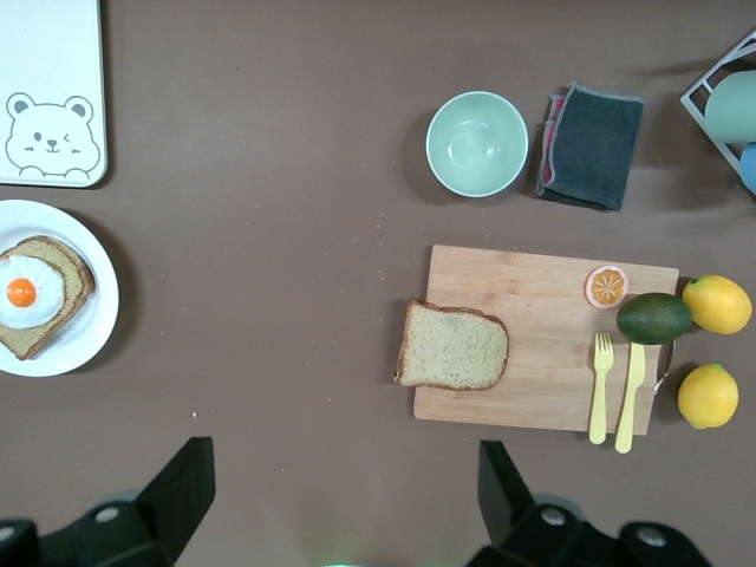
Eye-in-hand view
The bread slice located at (455, 347), relative to the gripper: left side or right side? Tell me briefly. -> From the hand's current position, the bread slice located at (455, 347) is to the right.
Suppose you drive the end effector forward by 23 cm. Would you still come up short of the bread slice located at (455, 347)? Answer yes or no. -> Yes
